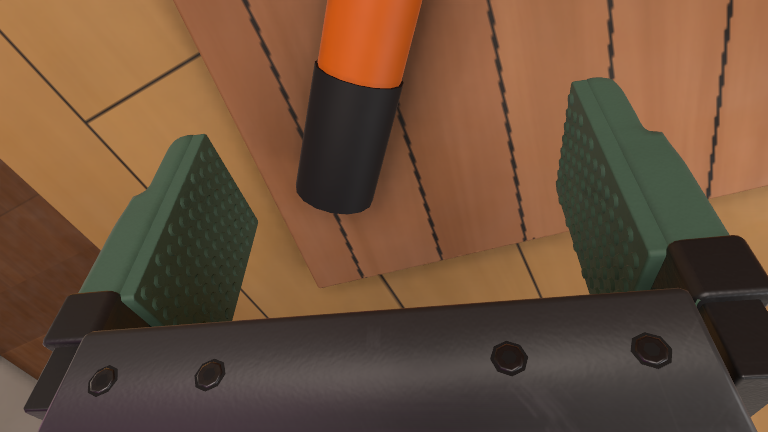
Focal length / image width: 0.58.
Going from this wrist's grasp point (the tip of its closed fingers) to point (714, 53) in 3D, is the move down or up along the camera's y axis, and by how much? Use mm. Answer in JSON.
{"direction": "up", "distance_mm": 59}

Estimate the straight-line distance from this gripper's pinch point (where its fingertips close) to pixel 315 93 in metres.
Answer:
0.073

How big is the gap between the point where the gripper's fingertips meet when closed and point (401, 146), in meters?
0.104

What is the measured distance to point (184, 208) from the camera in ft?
0.360

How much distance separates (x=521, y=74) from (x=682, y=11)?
0.233 feet

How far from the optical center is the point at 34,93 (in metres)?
0.234

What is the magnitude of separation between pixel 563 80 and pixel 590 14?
1.15 inches

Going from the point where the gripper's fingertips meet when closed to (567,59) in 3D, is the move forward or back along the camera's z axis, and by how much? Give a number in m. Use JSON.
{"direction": "forward", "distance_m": 0.078}

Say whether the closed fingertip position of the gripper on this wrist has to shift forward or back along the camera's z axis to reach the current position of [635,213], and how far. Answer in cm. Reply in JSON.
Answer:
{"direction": "back", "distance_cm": 5.0}

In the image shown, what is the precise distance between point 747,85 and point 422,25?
15.8 centimetres

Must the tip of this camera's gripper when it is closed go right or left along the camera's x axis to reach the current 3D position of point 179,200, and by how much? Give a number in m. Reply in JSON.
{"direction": "left", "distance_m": 0.050}

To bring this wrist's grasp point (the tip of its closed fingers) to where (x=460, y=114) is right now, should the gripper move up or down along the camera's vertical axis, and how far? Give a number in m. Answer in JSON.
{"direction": "up", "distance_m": 0.034}

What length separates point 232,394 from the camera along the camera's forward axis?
0.212 feet

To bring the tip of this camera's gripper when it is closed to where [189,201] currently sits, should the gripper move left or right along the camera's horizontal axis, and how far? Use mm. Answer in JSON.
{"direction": "left", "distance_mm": 50}

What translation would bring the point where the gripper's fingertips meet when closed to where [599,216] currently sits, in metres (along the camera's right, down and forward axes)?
(0.045, 0.016, -0.033)

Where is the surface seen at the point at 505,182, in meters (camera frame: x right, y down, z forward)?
(0.065, -0.018, 0.244)

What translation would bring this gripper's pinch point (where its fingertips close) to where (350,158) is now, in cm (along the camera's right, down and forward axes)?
(-1.6, -0.9, 6.3)

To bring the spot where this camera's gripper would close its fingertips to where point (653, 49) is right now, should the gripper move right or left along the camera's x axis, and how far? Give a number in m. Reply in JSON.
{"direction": "right", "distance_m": 0.121}

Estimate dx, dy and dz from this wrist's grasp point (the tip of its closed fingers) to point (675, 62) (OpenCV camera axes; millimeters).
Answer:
(133, -55, 79)

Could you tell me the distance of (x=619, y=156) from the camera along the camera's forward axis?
90 millimetres
